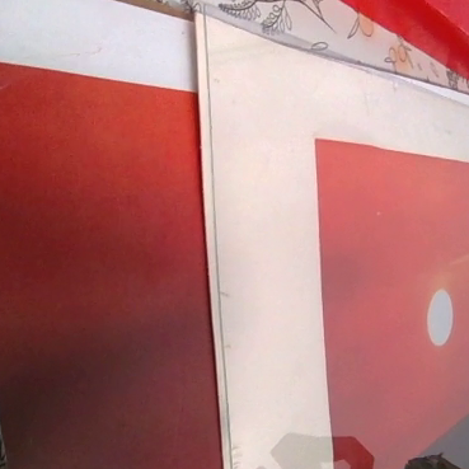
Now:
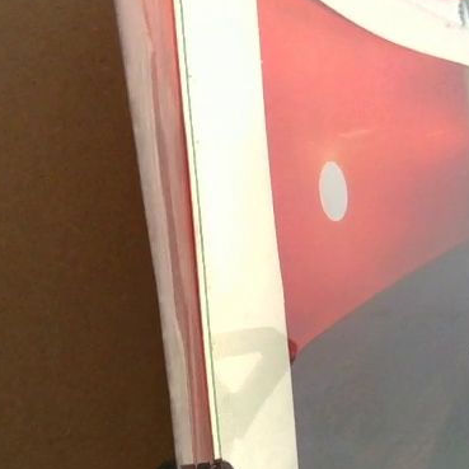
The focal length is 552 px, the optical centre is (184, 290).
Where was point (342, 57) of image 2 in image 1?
[451, 190]
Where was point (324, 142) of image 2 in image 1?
[437, 272]
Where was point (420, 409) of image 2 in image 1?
out of view
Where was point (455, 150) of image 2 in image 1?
out of view
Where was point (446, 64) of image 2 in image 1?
out of view
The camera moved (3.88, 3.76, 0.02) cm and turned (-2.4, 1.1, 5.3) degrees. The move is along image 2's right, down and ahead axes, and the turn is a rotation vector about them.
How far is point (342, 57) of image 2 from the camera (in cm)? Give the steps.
In image 1: (451, 190)
Lens distortion: small
With the camera's turn undone = (451, 190) rotated by (2.4, -1.1, -5.3) degrees = (429, 143)
Shift in x = 429 - 342 = 87 px
Pixels from centre = 429 - 184 = 245 px
Depth = (focal length · move right - pixels from centre · move ahead) / shift = (552 · 3.88 - 245 · 0.02) / 87 = (2141.76 - 4.9) / 87 = 2136.86 / 87 = 24.6 cm
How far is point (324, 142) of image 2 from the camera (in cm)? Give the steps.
In image 1: (437, 272)
Lens distortion: small
With the camera's turn undone = (437, 272) rotated by (2.4, -1.1, -5.3) degrees = (421, 226)
Shift in x = 421 - 324 = 97 px
Pixels from centre = 421 - 184 = 237 px
Depth = (focal length · move right - pixels from centre · move ahead) / shift = (552 · 3.88 - 237 · 0.02) / 97 = (2141.76 - 4.74) / 97 = 2137.02 / 97 = 22.0 cm
